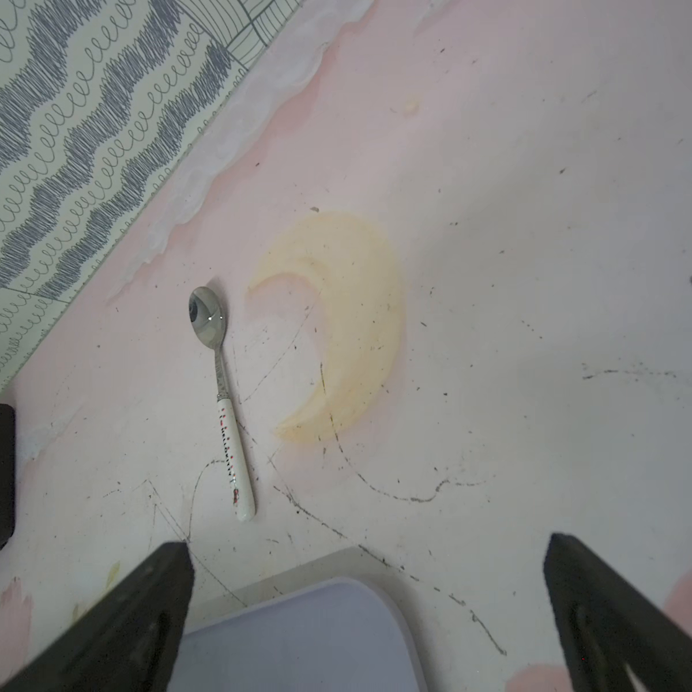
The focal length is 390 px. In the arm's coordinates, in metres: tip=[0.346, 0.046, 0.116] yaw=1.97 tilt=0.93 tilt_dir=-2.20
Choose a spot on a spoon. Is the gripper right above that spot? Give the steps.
Spoon: pixel (205, 311)
Where the gripper would land: (493, 518)
Gap right in the image ≈ -0.215 m
Gap up in the image ≈ 0.132 m
Image right, in the arm's axes = (cos(yaw), sin(yaw)) = (cos(1.97), sin(1.97)) = (-0.389, 0.921)
Image up, in the arm's axes = (-sin(yaw), cos(yaw)) = (-0.921, -0.389)
Move = gap right × image right + gap up × image up = -0.215 × (-0.389, 0.921) + 0.132 × (-0.921, -0.389) = (-0.038, -0.249) m
New position = tip + move = (0.346, 0.046) + (-0.038, -0.249) = (0.308, -0.203) m
Length of the move = √((-0.038)² + (-0.249)²) = 0.252 m
Lined up (within 0.02 m)? 0.252 ≥ 0.02, so no
